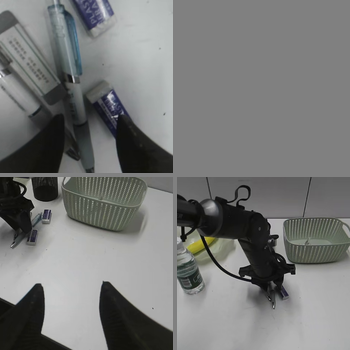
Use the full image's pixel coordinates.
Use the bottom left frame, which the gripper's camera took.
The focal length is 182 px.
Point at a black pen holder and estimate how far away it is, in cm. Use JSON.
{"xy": [44, 188], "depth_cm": 53.3}
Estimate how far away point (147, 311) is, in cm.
35.5
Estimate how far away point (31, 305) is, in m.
0.090
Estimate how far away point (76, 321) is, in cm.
33.9
